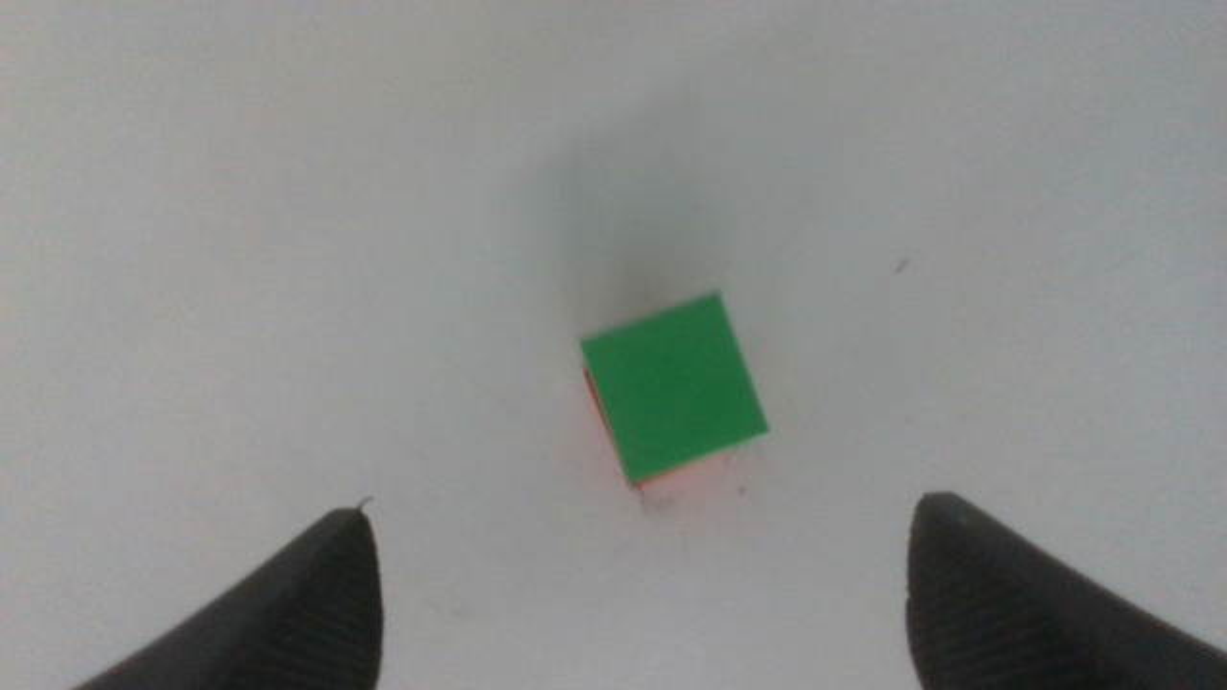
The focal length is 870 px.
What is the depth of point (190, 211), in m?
0.405
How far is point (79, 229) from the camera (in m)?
0.406
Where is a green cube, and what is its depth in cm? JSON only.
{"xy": [666, 367], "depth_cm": 28.0}
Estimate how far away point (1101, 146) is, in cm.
39.6
